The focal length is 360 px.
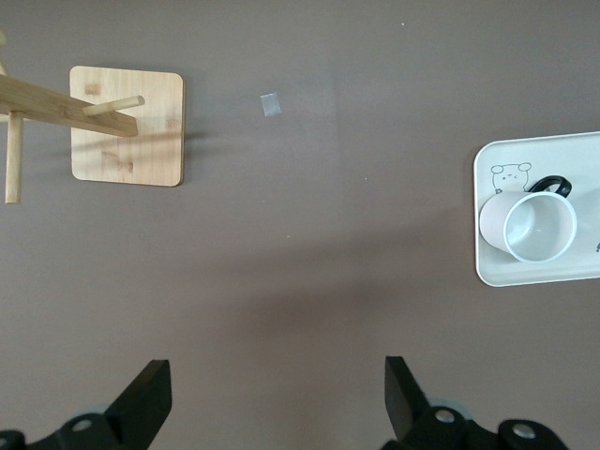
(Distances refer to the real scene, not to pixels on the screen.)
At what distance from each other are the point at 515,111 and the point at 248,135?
38.8 centimetres

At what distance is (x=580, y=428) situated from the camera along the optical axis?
1.960ft

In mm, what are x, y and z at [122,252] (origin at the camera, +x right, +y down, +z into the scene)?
(-279, 36, 558)

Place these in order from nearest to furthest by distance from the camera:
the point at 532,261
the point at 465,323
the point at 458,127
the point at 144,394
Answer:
the point at 144,394
the point at 532,261
the point at 458,127
the point at 465,323

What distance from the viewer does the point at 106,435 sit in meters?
0.098

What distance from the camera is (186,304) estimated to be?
0.570 m

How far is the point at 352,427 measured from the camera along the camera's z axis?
0.600 m

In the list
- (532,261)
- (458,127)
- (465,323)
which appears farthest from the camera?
(465,323)

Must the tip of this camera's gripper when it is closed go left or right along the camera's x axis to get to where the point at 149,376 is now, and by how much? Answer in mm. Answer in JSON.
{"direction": "left", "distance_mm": 46}

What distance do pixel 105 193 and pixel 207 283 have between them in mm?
205

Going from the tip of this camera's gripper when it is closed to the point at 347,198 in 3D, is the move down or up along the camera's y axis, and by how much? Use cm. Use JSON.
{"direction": "up", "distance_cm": 10.8}

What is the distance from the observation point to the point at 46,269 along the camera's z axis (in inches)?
22.18

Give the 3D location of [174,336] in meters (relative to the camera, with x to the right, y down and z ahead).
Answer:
(-0.205, 0.171, 0.578)

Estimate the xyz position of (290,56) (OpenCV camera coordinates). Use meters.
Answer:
(-0.018, -0.245, 0.513)

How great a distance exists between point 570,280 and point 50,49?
2.783 feet

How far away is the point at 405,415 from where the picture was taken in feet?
0.389

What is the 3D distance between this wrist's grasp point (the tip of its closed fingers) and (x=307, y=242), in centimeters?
39.2

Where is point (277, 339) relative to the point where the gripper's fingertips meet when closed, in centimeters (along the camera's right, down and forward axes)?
(-2.9, 11.4, 41.3)

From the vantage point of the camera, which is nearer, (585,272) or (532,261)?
(532,261)

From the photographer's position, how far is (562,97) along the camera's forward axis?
51.9 centimetres

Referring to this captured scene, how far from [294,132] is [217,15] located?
19.4 cm

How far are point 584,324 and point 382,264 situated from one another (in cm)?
33.8

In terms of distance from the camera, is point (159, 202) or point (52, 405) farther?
point (52, 405)

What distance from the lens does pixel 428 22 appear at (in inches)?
19.91

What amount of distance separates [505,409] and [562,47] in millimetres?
561

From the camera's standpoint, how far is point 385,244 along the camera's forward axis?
553mm

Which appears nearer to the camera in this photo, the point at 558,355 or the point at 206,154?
the point at 206,154
